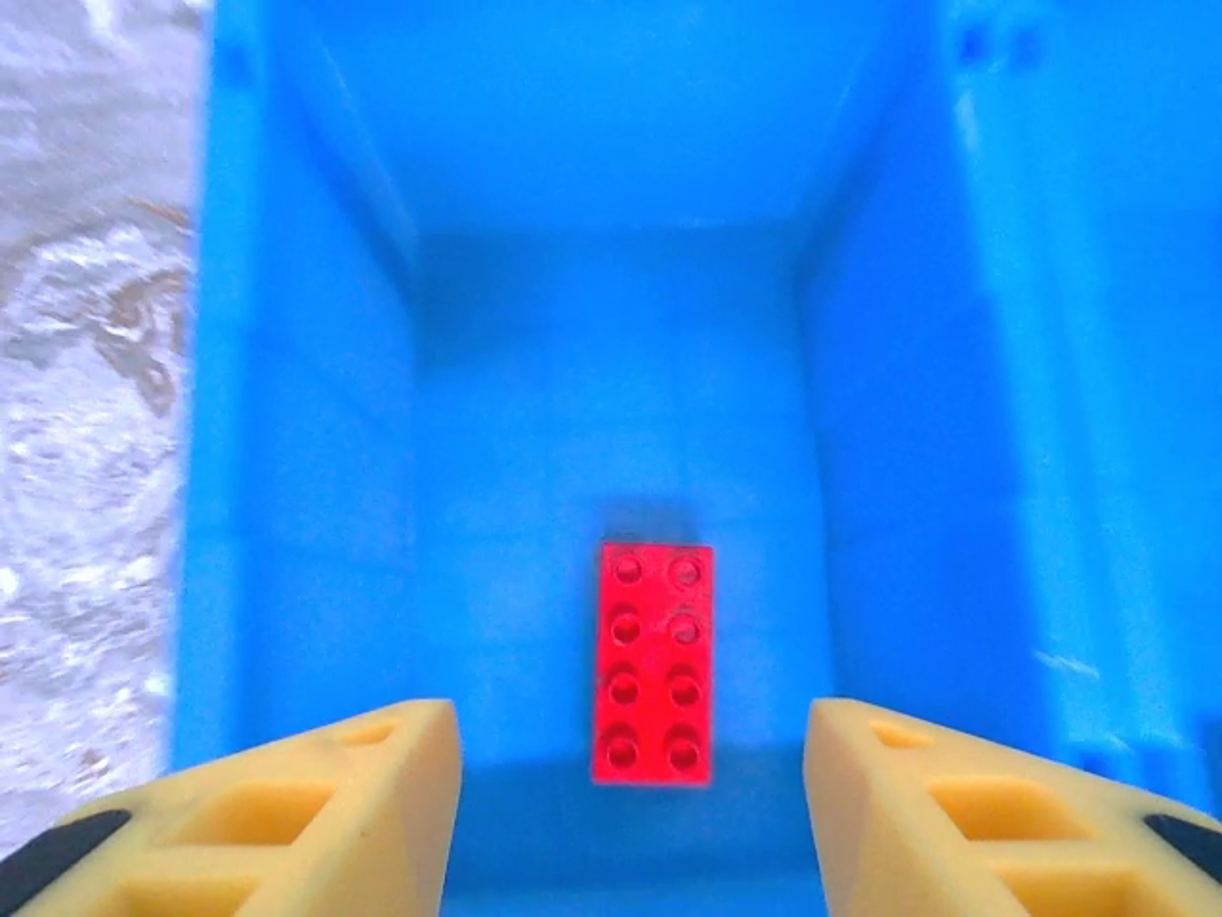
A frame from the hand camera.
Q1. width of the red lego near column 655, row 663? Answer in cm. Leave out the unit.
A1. 3.1

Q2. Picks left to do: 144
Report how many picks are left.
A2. 144 picks

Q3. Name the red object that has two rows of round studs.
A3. a toy building brick

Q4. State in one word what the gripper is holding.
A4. nothing

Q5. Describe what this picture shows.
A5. A yellow two-fingered gripper is open above a blue plastic bin with a single red toy brick on its floor.

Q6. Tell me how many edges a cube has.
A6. 12 edges

